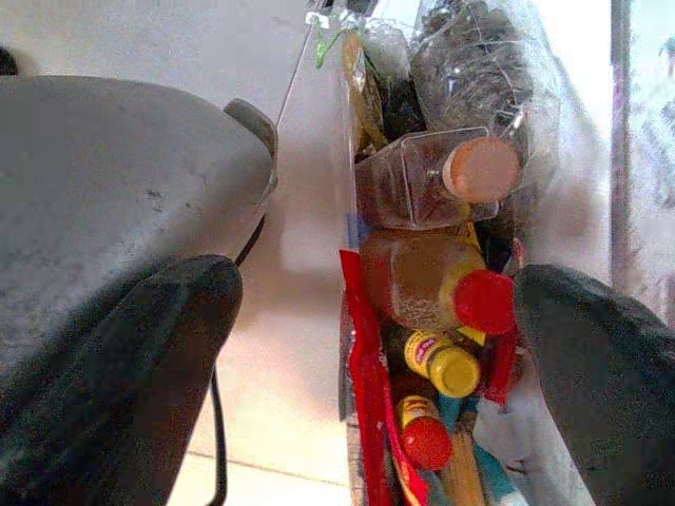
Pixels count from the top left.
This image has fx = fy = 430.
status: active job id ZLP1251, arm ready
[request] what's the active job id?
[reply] ZLP1251
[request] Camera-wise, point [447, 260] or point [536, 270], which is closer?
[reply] Point [536, 270].
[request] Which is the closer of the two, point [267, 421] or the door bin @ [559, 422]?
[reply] The door bin @ [559, 422].
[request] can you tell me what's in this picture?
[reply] a close view down into a narrow bin packed with bottles, small jars and plastic bags, with dark gripper fingers on either side.
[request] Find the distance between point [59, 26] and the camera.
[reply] 517 millimetres.
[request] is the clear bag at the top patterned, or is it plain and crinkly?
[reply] plain and crinkly
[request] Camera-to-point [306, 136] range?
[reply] 571 millimetres.
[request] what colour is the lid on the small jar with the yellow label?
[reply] yellow
